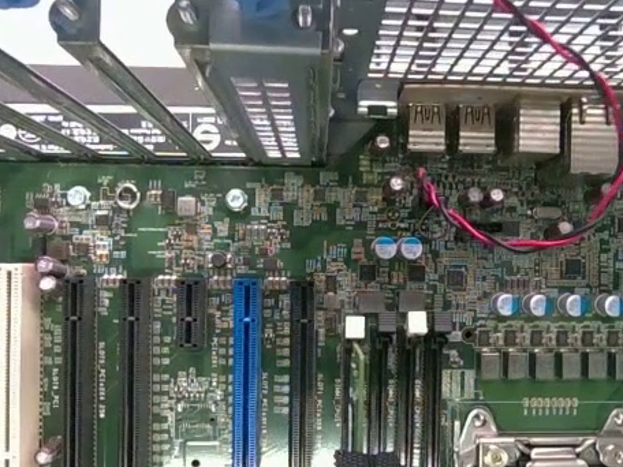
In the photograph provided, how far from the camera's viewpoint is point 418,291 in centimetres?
20.3

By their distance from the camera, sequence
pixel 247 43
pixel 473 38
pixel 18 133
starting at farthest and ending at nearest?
pixel 18 133, pixel 473 38, pixel 247 43

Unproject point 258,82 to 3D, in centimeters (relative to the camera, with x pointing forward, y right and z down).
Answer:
(11.6, -1.1, -3.1)

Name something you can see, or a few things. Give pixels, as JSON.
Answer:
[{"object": "looping red wire", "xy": [567, 52]}]

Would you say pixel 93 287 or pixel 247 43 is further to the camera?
pixel 93 287

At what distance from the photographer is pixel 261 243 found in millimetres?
207

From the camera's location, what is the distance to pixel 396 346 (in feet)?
0.656

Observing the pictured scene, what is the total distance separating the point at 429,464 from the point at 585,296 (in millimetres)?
89

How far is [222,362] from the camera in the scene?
0.669 ft

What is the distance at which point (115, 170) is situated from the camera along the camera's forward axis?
0.686 feet

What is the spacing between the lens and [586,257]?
0.672 feet

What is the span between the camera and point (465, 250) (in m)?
0.205

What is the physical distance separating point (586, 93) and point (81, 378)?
204 mm

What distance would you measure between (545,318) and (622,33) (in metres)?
0.110

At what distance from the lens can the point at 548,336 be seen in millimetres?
202

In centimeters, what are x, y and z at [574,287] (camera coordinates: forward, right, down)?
(20.4, 10.3, 2.1)

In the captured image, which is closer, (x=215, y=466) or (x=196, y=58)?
(x=196, y=58)

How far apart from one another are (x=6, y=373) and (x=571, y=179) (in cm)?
21.3
